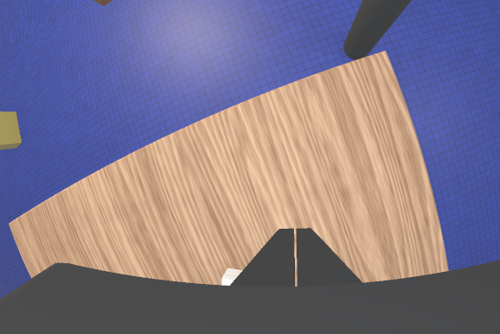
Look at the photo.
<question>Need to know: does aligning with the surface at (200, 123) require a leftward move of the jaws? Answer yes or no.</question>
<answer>Yes.</answer>
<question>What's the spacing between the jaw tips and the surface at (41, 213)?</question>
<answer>Approx. 14.8 inches.</answer>
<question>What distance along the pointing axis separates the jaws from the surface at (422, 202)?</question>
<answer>Approx. 4.1 inches.</answer>
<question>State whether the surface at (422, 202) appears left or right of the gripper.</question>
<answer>Right.</answer>
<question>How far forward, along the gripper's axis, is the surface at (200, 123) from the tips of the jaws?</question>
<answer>Approx. 4.5 inches.</answer>
